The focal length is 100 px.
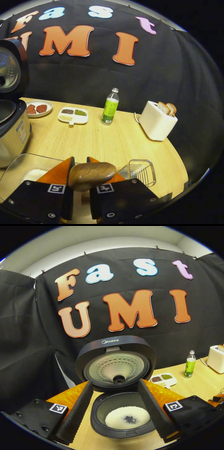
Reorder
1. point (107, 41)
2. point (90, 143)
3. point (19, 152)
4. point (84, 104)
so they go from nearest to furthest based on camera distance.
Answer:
point (19, 152)
point (90, 143)
point (107, 41)
point (84, 104)

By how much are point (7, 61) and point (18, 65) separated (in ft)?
0.16

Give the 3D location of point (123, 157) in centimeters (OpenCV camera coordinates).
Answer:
(5.7, 19.0, 34.4)

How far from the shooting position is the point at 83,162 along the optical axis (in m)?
0.27

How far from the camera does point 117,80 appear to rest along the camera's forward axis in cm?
67.3

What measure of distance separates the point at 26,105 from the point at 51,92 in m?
0.46

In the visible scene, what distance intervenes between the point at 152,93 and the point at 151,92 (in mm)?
12

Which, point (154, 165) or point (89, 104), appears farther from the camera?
point (89, 104)

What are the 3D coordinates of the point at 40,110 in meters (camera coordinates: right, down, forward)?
(-0.405, -0.011, 0.456)

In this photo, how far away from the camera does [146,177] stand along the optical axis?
26.7cm

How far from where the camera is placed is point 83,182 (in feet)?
0.21

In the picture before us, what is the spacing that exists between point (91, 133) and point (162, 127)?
350mm

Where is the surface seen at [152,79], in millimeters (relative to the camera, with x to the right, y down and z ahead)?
(343, -283, 710)

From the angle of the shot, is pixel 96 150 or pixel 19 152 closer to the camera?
pixel 19 152

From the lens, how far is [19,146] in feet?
0.51

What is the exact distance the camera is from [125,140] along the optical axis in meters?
0.44

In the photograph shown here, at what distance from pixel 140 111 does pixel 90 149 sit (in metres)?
0.61

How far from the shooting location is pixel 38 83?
556 mm

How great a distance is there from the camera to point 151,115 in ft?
1.70

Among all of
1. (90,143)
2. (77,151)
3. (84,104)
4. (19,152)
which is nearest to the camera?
(19,152)

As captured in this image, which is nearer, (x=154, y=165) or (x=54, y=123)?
(x=154, y=165)

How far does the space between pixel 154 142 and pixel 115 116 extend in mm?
313

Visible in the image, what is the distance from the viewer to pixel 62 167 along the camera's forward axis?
3.74 inches
